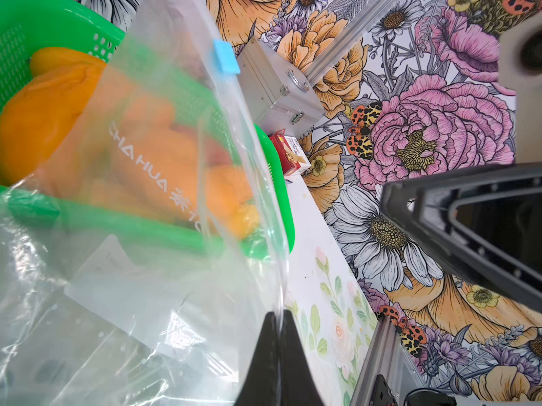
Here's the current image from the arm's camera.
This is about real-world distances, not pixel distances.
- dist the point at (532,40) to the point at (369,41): 65 centimetres.
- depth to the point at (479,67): 51 centimetres.
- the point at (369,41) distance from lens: 63 centimetres.
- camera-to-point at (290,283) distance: 46 centimetres.
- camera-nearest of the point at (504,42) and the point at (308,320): The point at (504,42).
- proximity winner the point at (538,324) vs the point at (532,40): The point at (532,40).
